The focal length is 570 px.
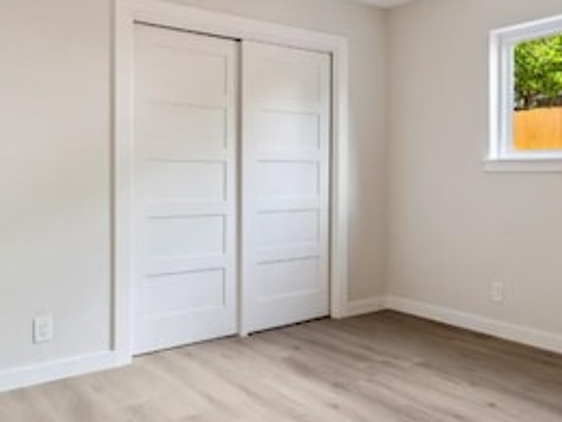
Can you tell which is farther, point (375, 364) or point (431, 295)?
point (431, 295)

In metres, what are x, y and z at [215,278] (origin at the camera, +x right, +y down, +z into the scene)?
(-0.41, 0.44, 4.00)

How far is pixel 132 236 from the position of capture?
11.8 ft

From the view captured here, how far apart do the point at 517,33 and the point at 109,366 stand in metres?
3.33

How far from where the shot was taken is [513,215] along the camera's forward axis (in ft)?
11.9

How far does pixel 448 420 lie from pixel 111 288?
204 centimetres

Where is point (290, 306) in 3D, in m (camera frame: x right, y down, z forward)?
(0.11, 0.70, 4.33)

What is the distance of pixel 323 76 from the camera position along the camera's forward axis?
4332 millimetres

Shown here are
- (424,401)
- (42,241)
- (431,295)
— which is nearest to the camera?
(424,401)

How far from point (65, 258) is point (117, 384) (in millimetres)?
742

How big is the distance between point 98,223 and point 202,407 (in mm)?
1235

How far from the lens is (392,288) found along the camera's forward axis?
470cm

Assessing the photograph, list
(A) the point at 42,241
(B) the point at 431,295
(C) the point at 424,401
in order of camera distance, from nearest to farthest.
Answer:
(C) the point at 424,401 → (A) the point at 42,241 → (B) the point at 431,295

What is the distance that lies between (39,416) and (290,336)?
1.65 m

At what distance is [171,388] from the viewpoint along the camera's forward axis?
10.4 ft

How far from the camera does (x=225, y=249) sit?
402 centimetres

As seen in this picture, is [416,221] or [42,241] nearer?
[42,241]

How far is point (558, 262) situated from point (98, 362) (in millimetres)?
2808

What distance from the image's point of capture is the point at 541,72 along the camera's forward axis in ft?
11.7

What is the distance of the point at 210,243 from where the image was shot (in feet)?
13.0

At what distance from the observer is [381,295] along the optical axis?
4.73 meters

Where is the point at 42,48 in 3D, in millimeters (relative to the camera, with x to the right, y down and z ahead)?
(-1252, -886, 3241)

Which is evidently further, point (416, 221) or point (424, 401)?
point (416, 221)
